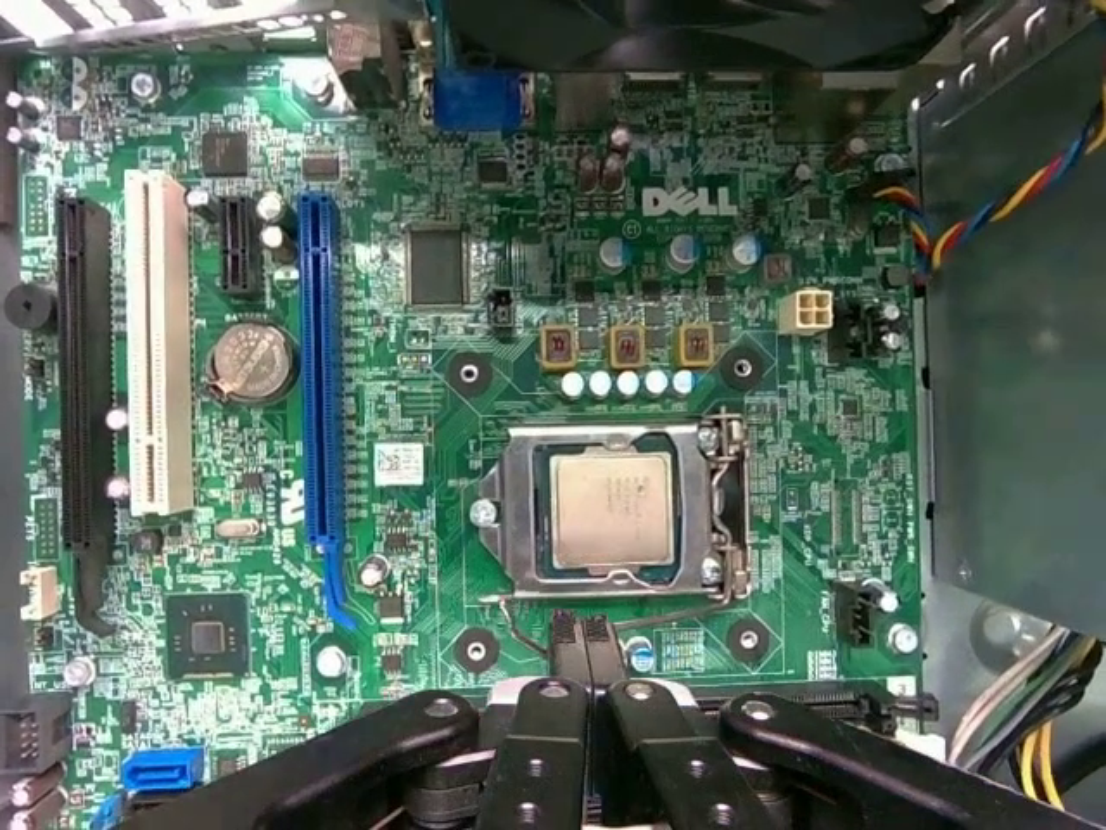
Prompt: Grasp planning: width of the cpu at pixel (609, 505)? Answer in a sentence.
Response: To grasp the cpu at pixel (609, 505), the gripper must open about 32 millimetres.

Prompt: Between the black-framed socket at pixel (503, 521) and the green board at pixel (382, 260), what's the distance? Answer in a sentence.
Response: The green board at pixel (382, 260) lies at a distance from the black-framed socket at pixel (503, 521) of about 78 millimetres.

Prompt: Estimate depth: the green board at pixel (382, 260). Answer in a sentence.
Response: The range from the camera to the green board at pixel (382, 260) is 186 millimetres.

